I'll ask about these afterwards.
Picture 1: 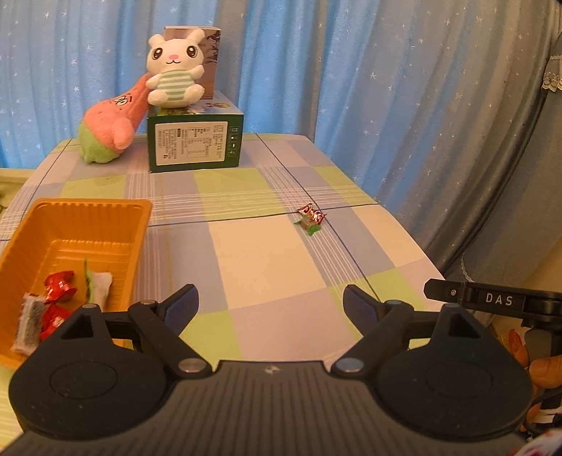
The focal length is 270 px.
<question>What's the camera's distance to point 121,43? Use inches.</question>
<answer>24.0 inches.</answer>
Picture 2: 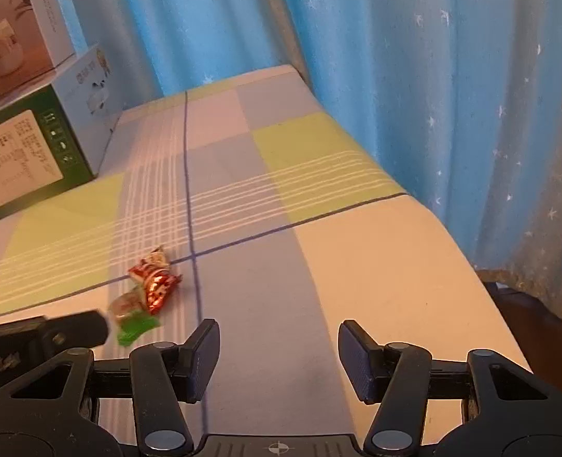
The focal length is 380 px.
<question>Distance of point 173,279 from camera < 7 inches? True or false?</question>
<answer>False.</answer>
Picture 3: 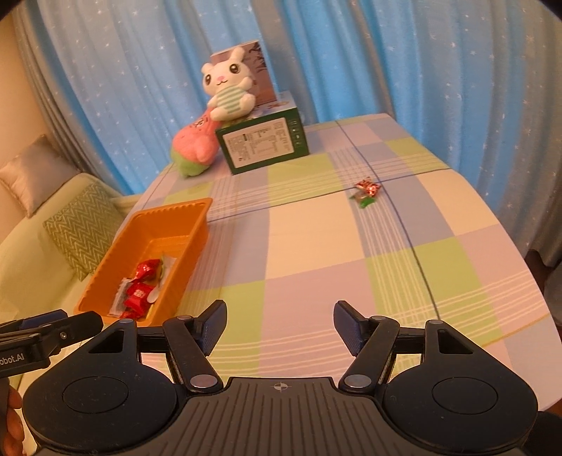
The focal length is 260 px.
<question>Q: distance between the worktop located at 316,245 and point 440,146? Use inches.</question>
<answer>29.1 inches.</answer>
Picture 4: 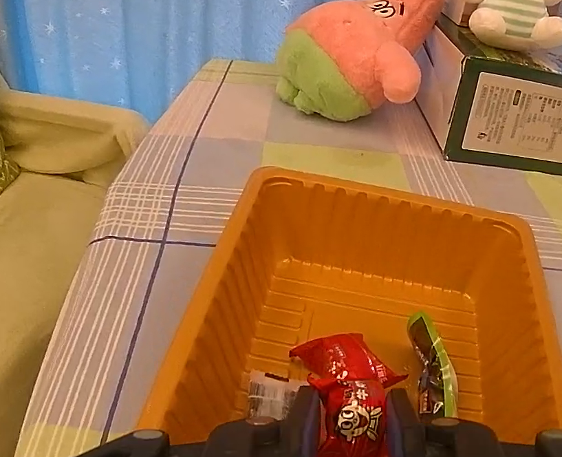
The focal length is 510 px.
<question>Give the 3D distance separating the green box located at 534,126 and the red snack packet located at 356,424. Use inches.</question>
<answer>19.5 inches.</answer>
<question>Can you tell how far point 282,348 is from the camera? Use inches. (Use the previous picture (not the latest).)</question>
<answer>11.6 inches.</answer>
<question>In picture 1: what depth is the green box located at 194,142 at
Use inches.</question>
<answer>20.5 inches.</answer>
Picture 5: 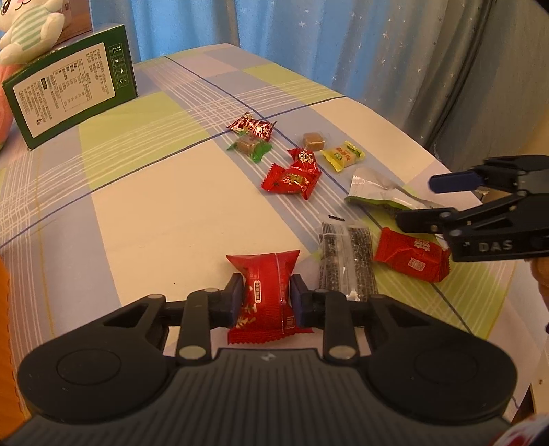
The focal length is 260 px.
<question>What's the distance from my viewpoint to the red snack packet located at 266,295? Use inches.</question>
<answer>5.3 inches.</answer>
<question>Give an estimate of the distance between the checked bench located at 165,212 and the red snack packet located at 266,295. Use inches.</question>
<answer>4.9 inches.</answer>
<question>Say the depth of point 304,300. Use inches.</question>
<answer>4.2 inches.</answer>
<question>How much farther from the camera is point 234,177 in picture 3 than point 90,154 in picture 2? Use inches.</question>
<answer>8.8 inches.</answer>
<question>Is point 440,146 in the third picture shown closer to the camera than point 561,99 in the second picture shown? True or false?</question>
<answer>False.</answer>
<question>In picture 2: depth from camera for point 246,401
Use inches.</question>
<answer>7.5 inches.</answer>
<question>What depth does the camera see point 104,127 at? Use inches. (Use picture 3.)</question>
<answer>42.7 inches.</answer>
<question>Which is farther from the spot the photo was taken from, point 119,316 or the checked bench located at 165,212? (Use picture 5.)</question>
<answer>The checked bench located at 165,212.</answer>
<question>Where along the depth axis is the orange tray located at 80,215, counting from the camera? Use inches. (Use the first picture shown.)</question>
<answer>12.6 inches.</answer>
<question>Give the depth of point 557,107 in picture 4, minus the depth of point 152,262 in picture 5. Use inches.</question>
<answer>12.7 inches.</answer>
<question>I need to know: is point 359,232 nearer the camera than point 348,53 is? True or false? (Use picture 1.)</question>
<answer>True.</answer>
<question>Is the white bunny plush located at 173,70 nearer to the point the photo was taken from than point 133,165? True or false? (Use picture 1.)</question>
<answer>True.</answer>
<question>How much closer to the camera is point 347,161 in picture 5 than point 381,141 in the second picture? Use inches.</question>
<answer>19.9 inches.</answer>
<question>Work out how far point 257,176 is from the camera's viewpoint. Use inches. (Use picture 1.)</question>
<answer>23.0 inches.</answer>
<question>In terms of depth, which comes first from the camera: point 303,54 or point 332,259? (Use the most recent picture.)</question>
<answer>Point 332,259.</answer>
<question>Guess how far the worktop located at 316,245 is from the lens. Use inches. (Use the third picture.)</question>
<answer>15.8 inches.</answer>
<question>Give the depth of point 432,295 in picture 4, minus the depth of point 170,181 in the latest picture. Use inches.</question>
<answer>5.9 inches.</answer>
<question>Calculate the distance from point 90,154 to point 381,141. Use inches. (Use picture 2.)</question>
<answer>22.0 inches.</answer>
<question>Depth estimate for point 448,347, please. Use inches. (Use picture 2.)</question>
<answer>7.4 inches.</answer>
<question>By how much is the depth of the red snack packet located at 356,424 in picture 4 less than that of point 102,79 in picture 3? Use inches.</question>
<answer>29.1 inches.</answer>
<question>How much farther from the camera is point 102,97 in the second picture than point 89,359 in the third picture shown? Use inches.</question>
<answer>17.2 inches.</answer>
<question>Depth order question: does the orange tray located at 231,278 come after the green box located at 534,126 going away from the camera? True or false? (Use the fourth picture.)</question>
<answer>False.</answer>
